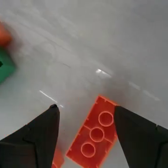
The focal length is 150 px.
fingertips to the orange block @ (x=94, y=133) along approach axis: 0.01 m.
